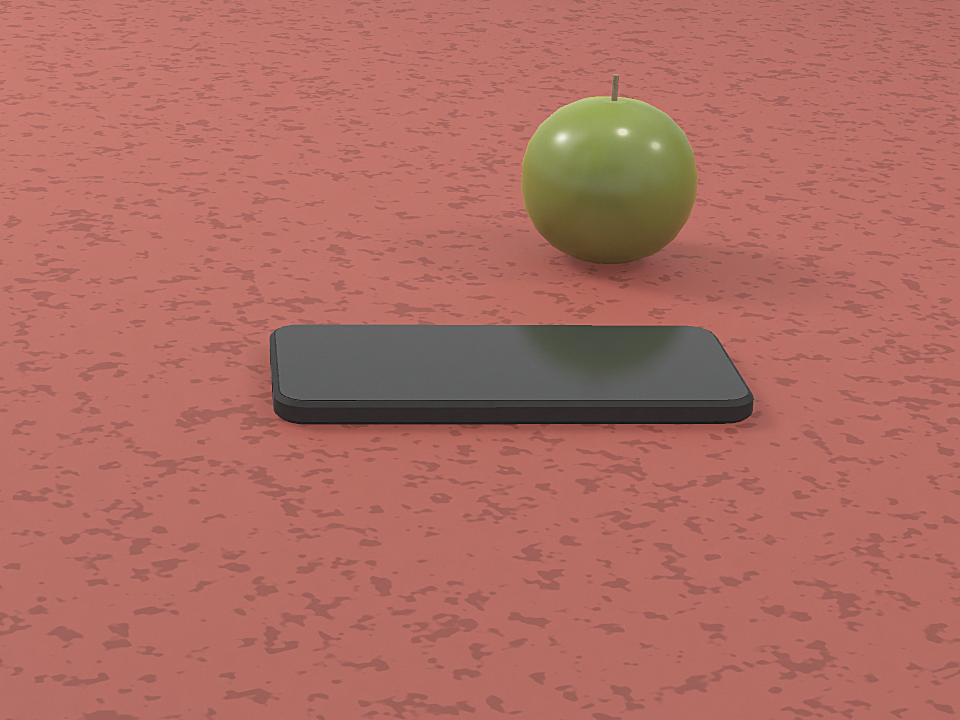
Query: Compare the depth of the phone at (x=504, y=375) and pixel (x=568, y=241); which is closer to the camera?
Result: the phone at (x=504, y=375)
Query: Which is nearer to the camera, would you say: pixel (x=685, y=149) or pixel (x=266, y=395)?
Result: pixel (x=266, y=395)
Query: the camera and pixel (x=330, y=405) more than 51cm apart? Return a boolean.
Result: true
Query: Depth reading at pixel (x=324, y=354)? Round it.
Result: 75cm
Query: Figure out whether pixel (x=890, y=155) or pixel (x=218, y=571) is nearer the camera.
Result: pixel (x=218, y=571)
Query: How far would I have to move to get from the phone at (x=504, y=375) to pixel (x=890, y=155) in a straight line? Round it.
Result: 39cm
